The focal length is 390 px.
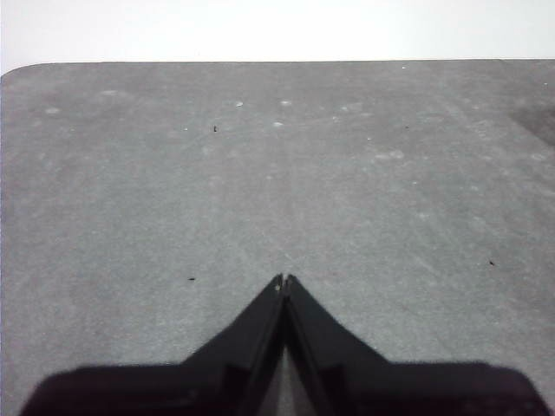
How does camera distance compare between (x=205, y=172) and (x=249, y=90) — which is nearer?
(x=205, y=172)

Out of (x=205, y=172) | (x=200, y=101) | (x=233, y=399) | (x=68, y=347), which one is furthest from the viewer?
(x=200, y=101)

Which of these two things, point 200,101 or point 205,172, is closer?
point 205,172

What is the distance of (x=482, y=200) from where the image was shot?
0.36m

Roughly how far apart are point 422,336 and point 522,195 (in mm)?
206

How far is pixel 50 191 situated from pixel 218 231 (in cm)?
16.5

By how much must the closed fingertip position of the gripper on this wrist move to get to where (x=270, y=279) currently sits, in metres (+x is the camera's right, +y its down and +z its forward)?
(-0.010, 0.023, 0.141)

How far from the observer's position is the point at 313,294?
0.26 metres

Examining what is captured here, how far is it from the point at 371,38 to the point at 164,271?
568 millimetres

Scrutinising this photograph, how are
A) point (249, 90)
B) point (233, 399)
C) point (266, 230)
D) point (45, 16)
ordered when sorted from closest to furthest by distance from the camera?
1. point (233, 399)
2. point (266, 230)
3. point (249, 90)
4. point (45, 16)

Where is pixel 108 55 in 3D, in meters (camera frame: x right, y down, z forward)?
(-0.290, -0.253, 0.655)

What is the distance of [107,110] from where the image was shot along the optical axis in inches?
19.69

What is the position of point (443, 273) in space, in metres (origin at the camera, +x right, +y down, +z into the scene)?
(0.114, 0.046, 0.282)

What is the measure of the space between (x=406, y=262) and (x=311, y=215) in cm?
8.6

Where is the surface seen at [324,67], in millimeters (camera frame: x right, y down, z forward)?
(68, -238, 664)

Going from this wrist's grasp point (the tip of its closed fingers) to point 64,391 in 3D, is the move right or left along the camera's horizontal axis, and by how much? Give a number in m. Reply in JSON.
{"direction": "left", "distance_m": 0.029}

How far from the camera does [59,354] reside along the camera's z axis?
0.22m

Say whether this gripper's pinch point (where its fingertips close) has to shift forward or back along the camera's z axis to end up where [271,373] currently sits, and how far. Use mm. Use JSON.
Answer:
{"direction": "back", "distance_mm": 29}

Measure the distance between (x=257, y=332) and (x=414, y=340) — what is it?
0.17 metres

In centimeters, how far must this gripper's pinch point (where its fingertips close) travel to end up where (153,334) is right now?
13.8

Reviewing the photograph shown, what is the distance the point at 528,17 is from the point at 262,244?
674mm

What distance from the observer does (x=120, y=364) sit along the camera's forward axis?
0.22 metres

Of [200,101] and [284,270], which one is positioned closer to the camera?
[284,270]

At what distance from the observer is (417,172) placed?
0.39 metres

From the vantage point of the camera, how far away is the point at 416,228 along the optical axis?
323 millimetres

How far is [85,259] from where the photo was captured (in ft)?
0.94

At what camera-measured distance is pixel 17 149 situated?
1.360ft
